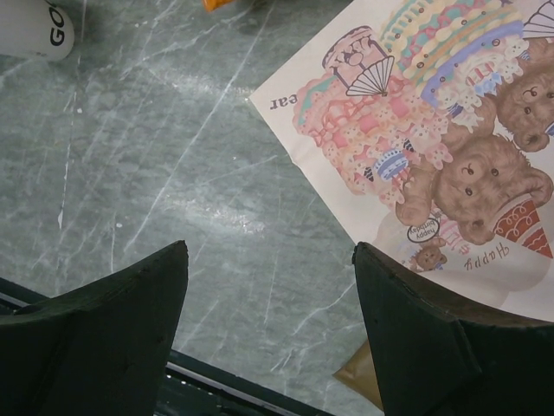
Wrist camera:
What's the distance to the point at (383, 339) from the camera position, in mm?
About 106 mm

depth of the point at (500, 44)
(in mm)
About 192 mm

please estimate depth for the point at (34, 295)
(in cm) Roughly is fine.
About 46 cm

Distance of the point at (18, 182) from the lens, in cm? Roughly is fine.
About 44 cm

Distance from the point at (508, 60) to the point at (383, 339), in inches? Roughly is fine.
About 7 in

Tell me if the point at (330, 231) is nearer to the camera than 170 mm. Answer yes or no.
No

